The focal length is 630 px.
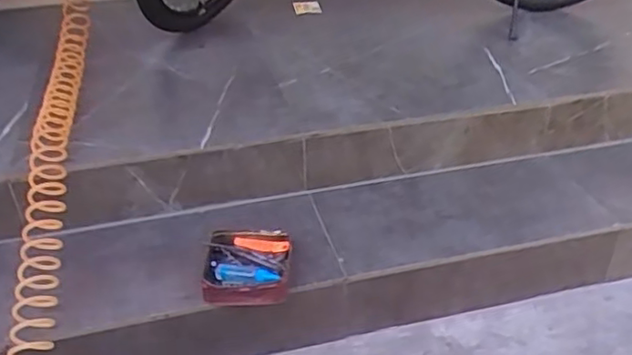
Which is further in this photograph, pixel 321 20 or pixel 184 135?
pixel 321 20

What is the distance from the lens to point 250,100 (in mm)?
1442

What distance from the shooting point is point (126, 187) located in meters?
1.29

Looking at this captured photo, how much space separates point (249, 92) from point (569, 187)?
0.77 metres

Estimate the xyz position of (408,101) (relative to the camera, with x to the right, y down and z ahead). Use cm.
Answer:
(21.6, -17.8, 147.2)

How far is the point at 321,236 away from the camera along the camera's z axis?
1.28m

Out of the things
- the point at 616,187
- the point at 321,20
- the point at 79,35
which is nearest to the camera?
the point at 616,187

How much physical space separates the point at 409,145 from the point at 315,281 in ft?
1.39

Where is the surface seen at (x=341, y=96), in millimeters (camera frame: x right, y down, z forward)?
(59, -193, 1491)

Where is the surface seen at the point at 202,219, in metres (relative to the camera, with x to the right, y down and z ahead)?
(-0.244, 0.091, 1.355)

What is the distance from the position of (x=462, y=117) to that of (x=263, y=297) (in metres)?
0.63

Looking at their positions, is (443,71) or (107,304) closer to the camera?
(107,304)

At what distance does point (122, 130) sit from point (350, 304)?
24.88 inches

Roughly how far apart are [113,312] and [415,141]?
2.418 ft

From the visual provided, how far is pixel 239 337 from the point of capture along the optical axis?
120.9 cm

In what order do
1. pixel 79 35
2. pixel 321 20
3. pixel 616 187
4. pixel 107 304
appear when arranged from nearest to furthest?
pixel 107 304 → pixel 616 187 → pixel 79 35 → pixel 321 20

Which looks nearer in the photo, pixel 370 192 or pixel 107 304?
pixel 107 304

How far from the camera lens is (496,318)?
1.29 meters

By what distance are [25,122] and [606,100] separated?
1.33 m

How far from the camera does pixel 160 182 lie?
1310mm

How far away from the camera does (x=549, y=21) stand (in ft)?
6.19

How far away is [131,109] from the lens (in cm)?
144.4

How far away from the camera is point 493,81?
1.54 meters
